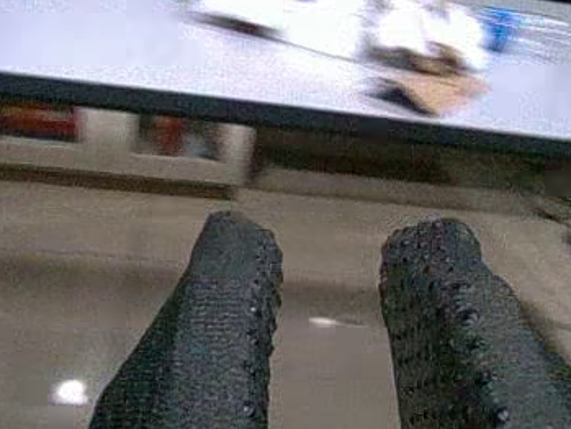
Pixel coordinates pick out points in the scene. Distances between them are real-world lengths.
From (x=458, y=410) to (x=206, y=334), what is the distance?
2.7cm

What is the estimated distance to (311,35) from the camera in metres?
0.65

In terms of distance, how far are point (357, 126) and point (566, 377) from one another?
45.9 cm

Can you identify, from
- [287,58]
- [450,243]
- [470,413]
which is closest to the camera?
[470,413]

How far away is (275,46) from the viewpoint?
2.079ft

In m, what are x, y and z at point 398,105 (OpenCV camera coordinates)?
(0.092, -0.090, 0.544)

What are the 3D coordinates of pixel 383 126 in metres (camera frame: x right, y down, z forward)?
(0.077, -0.069, 0.521)

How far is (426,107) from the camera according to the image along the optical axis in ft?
1.75

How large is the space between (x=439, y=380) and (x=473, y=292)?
11mm

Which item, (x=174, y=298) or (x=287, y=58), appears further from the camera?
(x=287, y=58)

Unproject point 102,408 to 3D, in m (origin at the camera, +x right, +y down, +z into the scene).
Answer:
(-0.018, 0.019, 0.066)

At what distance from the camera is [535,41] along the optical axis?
76.5 cm

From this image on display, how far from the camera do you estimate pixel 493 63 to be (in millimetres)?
711

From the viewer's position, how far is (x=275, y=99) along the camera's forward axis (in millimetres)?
512

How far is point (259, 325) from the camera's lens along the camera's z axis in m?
0.07

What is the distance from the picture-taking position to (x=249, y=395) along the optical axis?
0.210 feet

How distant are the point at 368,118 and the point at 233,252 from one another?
17.40 inches

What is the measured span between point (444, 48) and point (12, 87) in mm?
387

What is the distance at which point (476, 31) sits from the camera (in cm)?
67.6

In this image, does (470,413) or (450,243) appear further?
(450,243)

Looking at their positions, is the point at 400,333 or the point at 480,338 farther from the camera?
the point at 400,333

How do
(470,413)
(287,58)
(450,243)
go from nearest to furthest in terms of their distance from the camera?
1. (470,413)
2. (450,243)
3. (287,58)

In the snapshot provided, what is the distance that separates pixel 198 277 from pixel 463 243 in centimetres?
3.6
